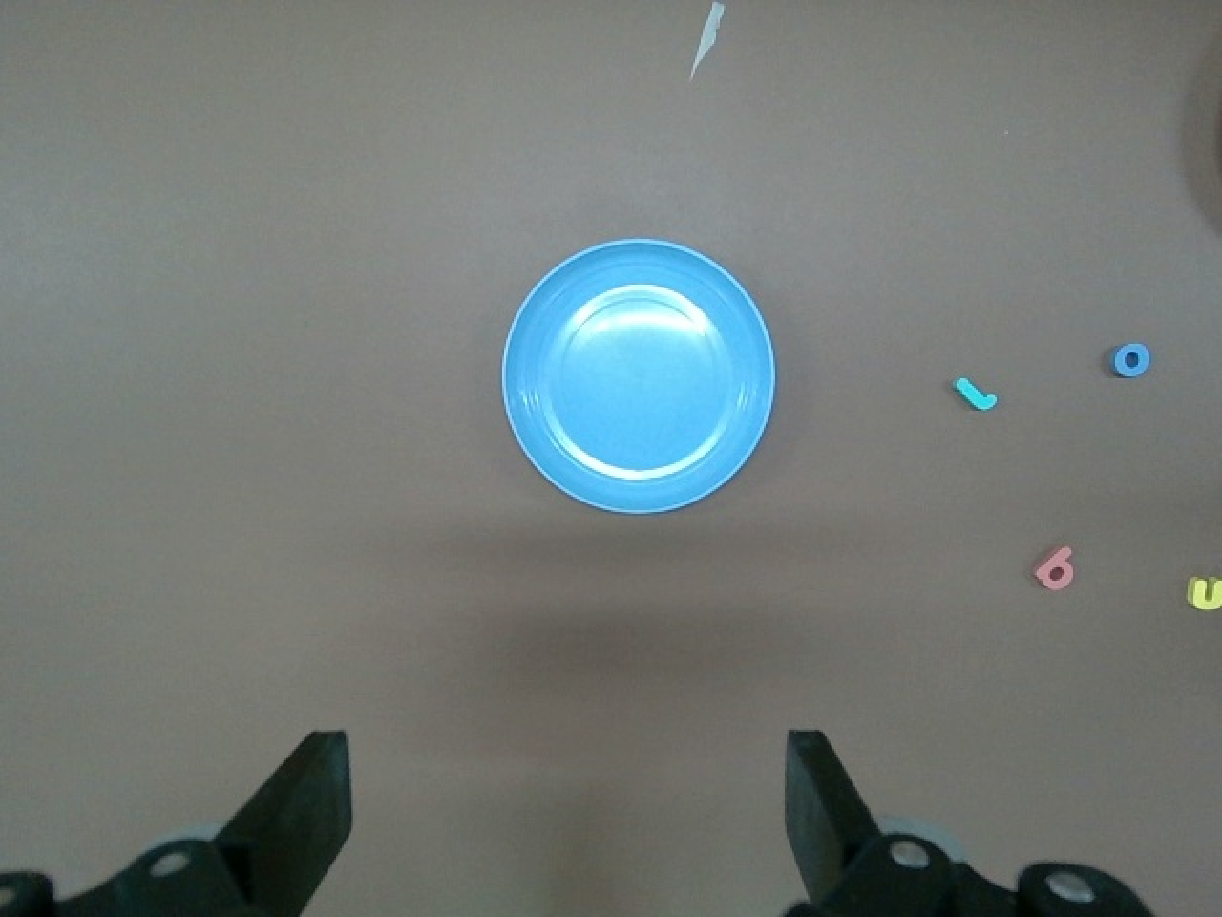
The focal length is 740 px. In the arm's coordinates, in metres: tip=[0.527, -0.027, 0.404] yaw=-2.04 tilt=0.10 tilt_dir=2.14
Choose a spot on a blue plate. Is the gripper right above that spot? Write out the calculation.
Blue plate: at (638, 377)
Going straight down, the gripper lands at: (629, 458)
Offset right in the image: about 0.008 m
Offset up in the image: about 0.060 m
Image right, in the arm's axes = (cos(yaw), sin(yaw)) = (cos(-2.04), sin(-2.04)) = (-0.452, -0.892)
Image up, in the arm's axes = (-sin(yaw), cos(yaw)) = (0.892, -0.452)
Move = offset right * image right + offset up * image up = 0.008 * (-0.452, -0.892) + 0.060 * (0.892, -0.452) = (0.050, -0.034) m
Goal = tip + move = (0.527, -0.027) + (0.050, -0.034) = (0.577, -0.061) m
Length of the move = sqrt(0.050^2 + (-0.034)^2) = 0.060 m
Lined up (within 0.02 m)? 0.060 >= 0.02, so no
